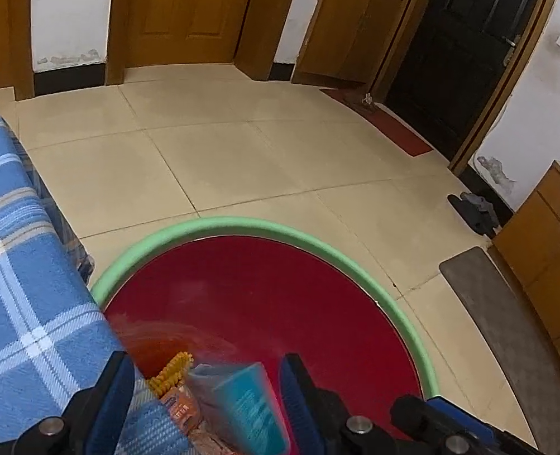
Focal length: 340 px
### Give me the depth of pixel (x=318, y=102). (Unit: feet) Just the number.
7

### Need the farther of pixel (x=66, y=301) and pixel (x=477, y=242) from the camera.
pixel (x=477, y=242)

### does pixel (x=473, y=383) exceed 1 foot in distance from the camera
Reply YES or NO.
YES

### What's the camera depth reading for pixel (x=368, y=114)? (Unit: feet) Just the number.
7

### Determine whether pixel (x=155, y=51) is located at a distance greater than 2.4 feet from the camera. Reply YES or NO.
YES

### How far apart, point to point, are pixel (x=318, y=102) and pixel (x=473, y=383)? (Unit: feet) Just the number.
6

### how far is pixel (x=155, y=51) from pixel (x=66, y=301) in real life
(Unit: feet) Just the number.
6

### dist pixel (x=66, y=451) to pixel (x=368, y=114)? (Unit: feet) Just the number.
8

